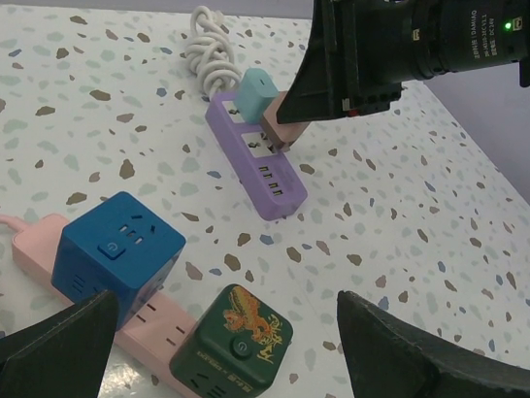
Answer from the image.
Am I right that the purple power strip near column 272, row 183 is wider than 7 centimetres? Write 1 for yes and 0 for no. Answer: 0
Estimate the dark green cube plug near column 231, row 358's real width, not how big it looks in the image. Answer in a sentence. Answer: The dark green cube plug near column 231, row 358 is roughly 5.7 centimetres across.
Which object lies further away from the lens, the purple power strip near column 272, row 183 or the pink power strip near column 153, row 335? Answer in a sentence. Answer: Of the pair the purple power strip near column 272, row 183 and the pink power strip near column 153, row 335, the one farther out is the purple power strip.
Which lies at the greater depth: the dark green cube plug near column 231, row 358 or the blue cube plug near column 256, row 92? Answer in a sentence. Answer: When the dark green cube plug near column 231, row 358 and the blue cube plug near column 256, row 92 are compared by camera distance, the farther is the blue cube plug.
